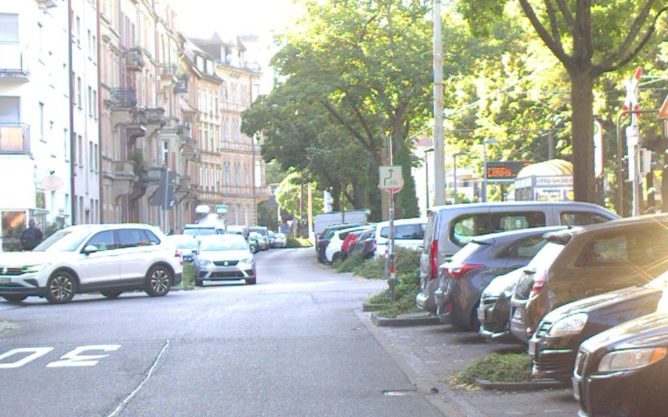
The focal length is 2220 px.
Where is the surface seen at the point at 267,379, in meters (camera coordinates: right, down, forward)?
(-0.70, 1.81, 23.50)

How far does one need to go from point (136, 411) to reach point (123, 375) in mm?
4795

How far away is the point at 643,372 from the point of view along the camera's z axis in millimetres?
14434

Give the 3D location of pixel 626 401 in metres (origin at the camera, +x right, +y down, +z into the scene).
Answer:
(1.87, 1.23, 14.22)

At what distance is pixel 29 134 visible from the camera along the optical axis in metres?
79.6

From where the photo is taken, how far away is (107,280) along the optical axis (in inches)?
1841

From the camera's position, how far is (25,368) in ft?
86.4

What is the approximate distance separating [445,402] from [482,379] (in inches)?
76.2

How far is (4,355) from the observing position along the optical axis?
28.9 m

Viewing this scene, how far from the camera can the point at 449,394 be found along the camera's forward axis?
21.8m

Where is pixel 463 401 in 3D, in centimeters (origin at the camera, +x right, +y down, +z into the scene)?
(122, 181, 2093)

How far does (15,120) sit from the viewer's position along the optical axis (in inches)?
3129

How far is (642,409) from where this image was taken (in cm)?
1429

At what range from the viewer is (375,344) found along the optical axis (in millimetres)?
29726
